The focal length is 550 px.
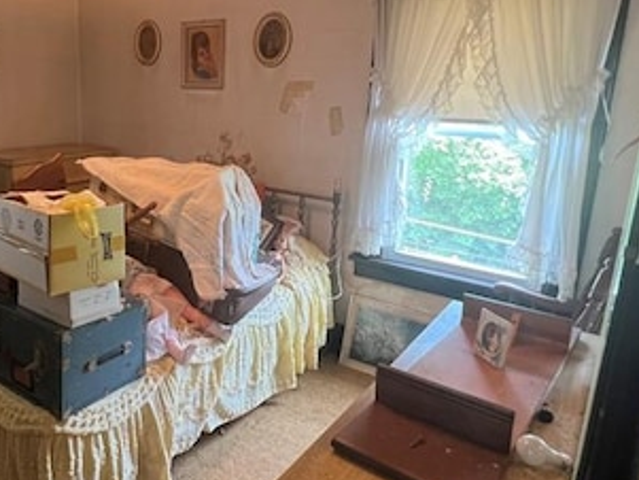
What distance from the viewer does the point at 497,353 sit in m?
1.60

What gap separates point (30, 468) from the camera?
5.41 feet

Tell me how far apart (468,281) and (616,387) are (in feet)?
7.60

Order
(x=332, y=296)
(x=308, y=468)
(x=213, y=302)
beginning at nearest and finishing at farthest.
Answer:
(x=308, y=468)
(x=213, y=302)
(x=332, y=296)

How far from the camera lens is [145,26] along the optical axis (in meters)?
3.55

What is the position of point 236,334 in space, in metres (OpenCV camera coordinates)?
(-0.38, 0.40, 2.38)

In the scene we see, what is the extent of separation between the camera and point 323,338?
3.19m

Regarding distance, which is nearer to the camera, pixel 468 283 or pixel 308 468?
pixel 308 468

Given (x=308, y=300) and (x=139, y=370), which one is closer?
(x=139, y=370)

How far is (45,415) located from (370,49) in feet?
7.62

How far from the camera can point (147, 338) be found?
1.96 metres

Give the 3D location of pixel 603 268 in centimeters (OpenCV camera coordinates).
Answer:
(84, 8, 199)

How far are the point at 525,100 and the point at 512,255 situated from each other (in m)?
0.72

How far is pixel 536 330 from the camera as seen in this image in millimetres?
1748

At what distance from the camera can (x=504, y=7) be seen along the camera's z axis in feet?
8.62

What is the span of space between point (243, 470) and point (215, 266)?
87 cm

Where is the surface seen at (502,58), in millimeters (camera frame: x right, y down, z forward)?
(765, -818, 2668)

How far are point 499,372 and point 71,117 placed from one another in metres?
3.57

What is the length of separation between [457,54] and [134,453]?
221 centimetres

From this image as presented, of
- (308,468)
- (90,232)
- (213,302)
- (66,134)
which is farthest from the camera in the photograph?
(66,134)

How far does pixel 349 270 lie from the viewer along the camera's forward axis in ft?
10.7

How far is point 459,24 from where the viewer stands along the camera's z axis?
106 inches

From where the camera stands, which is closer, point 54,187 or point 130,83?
point 54,187
